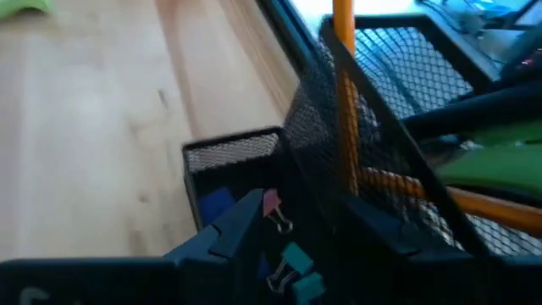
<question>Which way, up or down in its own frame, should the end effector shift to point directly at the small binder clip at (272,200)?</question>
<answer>Down.</answer>
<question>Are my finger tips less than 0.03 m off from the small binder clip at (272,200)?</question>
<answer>No.</answer>
